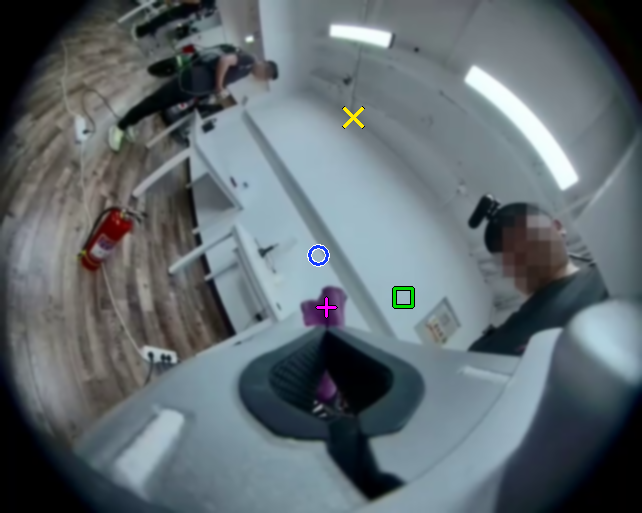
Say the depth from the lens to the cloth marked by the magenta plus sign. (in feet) 0.6 ft
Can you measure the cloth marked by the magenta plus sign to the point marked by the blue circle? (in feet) 4.5 ft
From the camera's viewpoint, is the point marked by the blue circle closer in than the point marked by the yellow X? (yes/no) yes
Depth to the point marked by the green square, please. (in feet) 4.6 ft
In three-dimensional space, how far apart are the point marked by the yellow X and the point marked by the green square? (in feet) 9.8 ft
